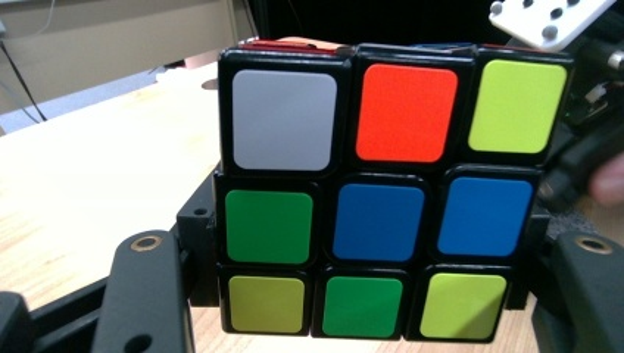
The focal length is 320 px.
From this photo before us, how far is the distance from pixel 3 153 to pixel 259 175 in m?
0.395

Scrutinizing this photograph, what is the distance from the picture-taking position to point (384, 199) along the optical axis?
67 mm

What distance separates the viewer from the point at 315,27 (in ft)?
4.558

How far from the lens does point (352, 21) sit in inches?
49.32

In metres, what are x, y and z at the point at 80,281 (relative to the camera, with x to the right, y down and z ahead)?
(-0.144, 0.065, 0.197)

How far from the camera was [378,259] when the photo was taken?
71 millimetres

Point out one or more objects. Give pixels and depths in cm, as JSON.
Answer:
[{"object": "cube", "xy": [383, 191], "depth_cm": 6.6}]

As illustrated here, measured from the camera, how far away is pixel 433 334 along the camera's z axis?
0.076 meters

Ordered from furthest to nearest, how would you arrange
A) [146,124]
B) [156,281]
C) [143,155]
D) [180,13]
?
1. [180,13]
2. [146,124]
3. [143,155]
4. [156,281]

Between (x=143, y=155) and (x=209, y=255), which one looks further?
(x=143, y=155)

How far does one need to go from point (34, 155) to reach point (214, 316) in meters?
0.283

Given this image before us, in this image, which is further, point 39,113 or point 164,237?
point 39,113

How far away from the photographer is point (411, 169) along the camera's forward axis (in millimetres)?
65

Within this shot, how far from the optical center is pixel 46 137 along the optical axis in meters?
0.346

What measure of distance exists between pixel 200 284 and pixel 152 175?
23.5 cm

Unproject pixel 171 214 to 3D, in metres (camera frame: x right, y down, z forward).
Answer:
(-0.106, 0.028, 0.241)

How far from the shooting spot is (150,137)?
0.337 metres

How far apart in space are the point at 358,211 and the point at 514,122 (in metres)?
0.035
